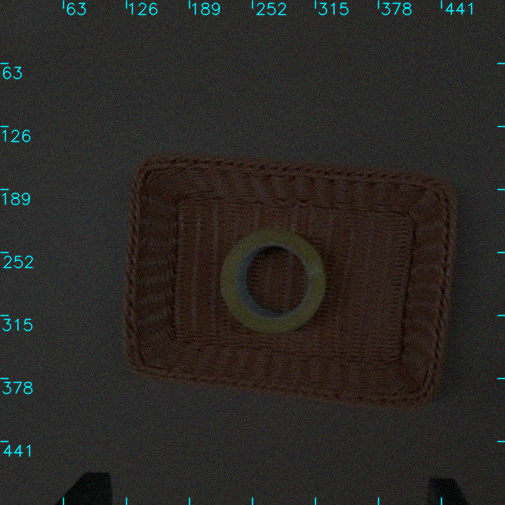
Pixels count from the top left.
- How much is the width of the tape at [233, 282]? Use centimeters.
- about 11.7 centimetres
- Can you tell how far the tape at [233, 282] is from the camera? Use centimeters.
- about 59.4 centimetres
